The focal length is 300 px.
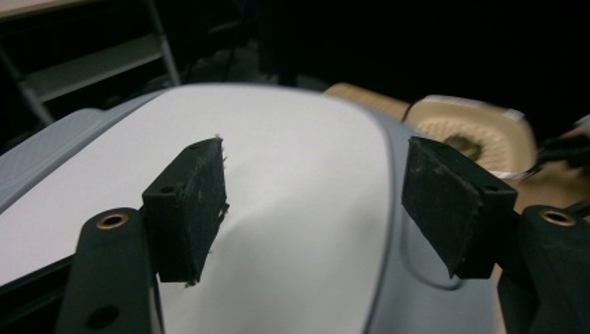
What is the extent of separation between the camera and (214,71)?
2294mm

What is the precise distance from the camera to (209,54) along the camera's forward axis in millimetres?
2376

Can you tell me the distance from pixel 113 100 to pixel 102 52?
15.72 inches

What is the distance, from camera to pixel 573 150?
420mm

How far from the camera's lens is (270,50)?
164.8 centimetres

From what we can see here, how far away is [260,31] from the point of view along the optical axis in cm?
164.7

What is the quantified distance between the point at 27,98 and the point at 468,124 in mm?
1921

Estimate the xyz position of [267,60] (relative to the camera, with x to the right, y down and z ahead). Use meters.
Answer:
(-0.154, -0.603, 1.704)

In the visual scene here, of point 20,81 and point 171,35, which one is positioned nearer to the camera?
point 20,81

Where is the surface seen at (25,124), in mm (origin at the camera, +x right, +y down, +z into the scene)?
(-1521, -241, 1691)

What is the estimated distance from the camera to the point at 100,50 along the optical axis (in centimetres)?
176.1

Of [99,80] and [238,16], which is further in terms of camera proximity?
[238,16]

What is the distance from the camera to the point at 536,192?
17.88 inches

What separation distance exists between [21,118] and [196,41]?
118.5 cm

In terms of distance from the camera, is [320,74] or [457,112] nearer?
[457,112]

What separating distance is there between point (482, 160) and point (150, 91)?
225.5 centimetres

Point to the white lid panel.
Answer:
(278,194)

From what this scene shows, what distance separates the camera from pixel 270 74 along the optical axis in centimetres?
173.0
